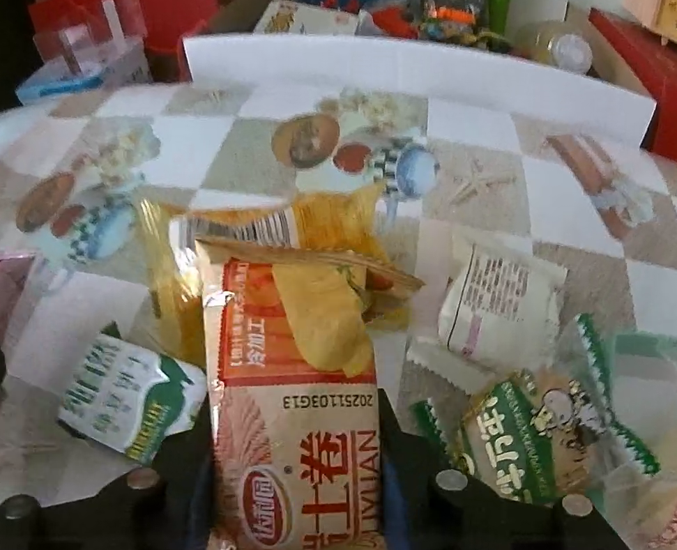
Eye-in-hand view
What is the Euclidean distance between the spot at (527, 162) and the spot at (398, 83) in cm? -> 12.5
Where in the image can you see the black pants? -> Not in this picture.
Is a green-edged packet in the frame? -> Yes.
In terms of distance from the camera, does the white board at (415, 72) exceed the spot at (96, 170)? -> Yes.
